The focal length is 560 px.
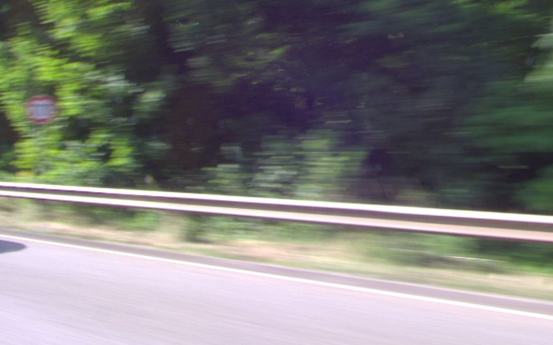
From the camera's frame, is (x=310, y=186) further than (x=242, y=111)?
No

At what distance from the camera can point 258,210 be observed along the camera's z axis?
8315mm

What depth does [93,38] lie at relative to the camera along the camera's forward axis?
13.7m

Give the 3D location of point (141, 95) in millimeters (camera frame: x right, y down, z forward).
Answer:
(-3542, -1972, 14959)

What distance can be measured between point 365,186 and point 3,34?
40.5 feet

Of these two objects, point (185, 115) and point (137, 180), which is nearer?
point (137, 180)

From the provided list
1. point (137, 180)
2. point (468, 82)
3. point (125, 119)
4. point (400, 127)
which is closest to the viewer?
point (468, 82)

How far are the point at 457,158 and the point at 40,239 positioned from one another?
26.0ft

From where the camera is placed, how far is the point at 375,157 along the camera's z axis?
14269 millimetres

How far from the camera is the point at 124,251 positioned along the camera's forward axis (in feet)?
27.0

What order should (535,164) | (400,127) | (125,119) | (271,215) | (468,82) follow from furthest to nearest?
(125,119), (535,164), (400,127), (468,82), (271,215)

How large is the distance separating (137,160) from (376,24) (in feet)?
23.3

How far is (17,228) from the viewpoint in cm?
1077

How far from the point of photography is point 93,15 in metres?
16.1

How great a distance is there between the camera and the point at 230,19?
12.2 m

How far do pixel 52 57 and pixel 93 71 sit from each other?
3.55ft

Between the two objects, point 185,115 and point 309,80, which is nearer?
point 309,80

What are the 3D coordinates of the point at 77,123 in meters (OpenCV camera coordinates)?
(-5.17, -1.25, 14.98)

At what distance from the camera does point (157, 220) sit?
12053mm

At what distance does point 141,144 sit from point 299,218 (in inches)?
332

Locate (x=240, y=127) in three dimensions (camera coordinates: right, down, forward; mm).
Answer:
(-902, -1108, 14300)

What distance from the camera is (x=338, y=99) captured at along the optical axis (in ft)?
42.0

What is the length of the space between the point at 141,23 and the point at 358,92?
6.37 metres
